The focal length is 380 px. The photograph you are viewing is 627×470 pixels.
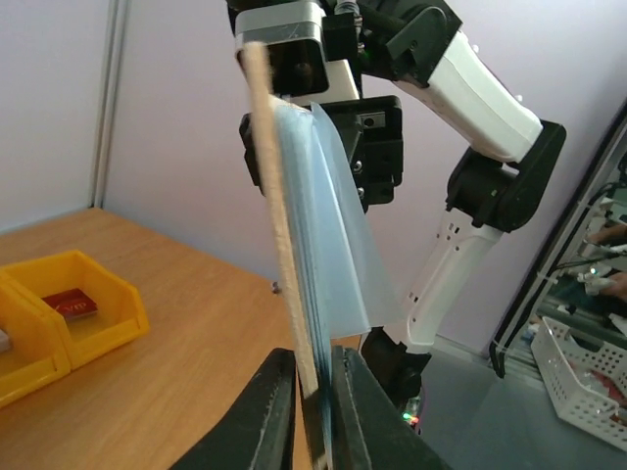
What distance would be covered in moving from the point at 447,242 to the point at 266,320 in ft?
1.268

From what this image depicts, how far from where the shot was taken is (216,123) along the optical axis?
32.91 inches

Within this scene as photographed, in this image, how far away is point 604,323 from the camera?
1212mm

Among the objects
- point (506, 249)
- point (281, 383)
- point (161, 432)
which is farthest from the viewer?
point (506, 249)

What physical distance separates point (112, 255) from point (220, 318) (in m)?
0.270

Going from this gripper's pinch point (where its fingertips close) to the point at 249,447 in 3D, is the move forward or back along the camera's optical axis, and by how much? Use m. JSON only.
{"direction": "back", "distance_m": 0.041}

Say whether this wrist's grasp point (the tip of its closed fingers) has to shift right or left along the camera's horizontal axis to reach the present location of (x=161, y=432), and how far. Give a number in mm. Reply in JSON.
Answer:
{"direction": "left", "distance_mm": 181}

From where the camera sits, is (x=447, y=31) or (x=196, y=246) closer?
(x=447, y=31)

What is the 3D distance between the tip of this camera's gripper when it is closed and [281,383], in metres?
0.022

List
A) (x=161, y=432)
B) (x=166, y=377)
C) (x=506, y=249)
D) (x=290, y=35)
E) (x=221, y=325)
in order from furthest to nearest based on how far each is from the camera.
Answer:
(x=506, y=249) > (x=221, y=325) > (x=166, y=377) > (x=161, y=432) > (x=290, y=35)

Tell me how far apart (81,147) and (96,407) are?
0.630 metres

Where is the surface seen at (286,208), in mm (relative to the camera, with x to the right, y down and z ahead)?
(-5, -5, 81)

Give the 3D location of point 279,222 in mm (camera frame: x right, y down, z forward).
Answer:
(-6, -2, 80)

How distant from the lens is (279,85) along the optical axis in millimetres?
202

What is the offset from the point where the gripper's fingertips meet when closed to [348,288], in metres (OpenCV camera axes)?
(0.011, -0.017, 0.022)

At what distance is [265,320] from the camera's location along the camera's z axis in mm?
726

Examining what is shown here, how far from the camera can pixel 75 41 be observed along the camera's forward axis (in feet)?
2.477

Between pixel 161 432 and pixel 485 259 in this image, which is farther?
pixel 485 259

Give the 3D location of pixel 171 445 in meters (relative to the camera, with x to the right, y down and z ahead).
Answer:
(-0.164, 0.251, 0.449)

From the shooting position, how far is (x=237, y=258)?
0.907m

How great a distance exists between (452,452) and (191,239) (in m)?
0.688

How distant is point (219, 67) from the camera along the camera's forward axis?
80.0 centimetres

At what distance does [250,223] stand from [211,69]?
1.119 feet

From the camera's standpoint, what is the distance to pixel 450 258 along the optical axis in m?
0.476

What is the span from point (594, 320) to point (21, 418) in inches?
57.66

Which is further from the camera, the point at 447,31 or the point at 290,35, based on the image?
the point at 447,31

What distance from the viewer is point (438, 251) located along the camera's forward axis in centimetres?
49.0
